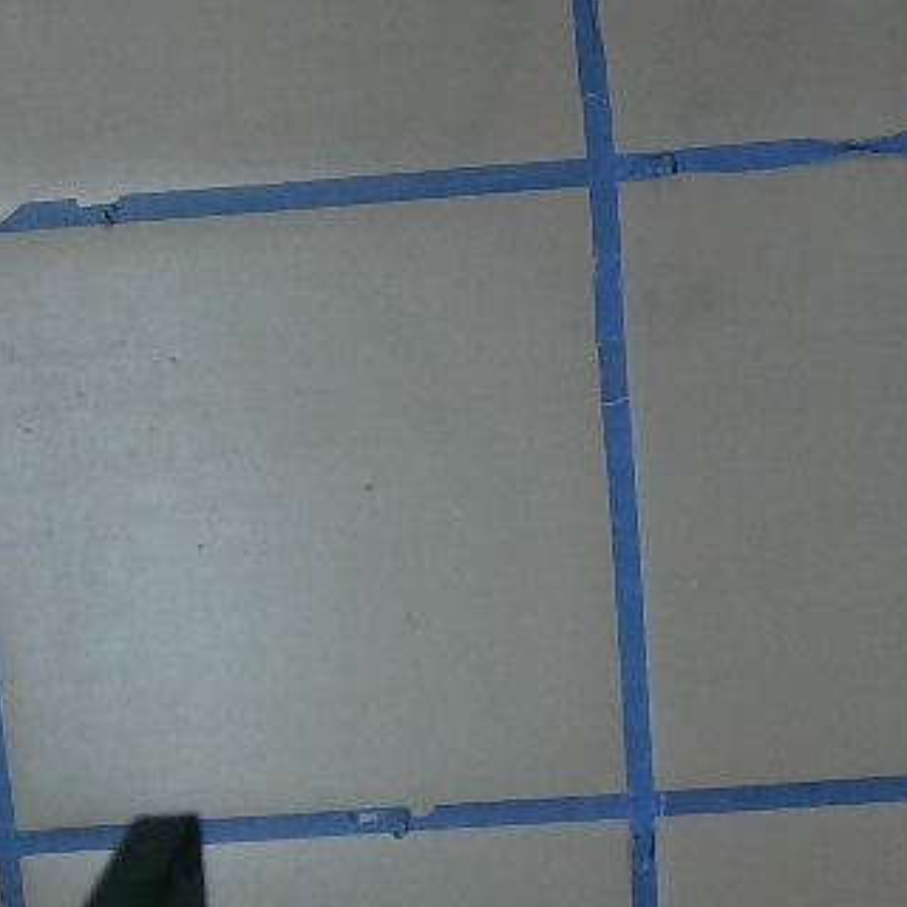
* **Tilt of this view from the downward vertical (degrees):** 11
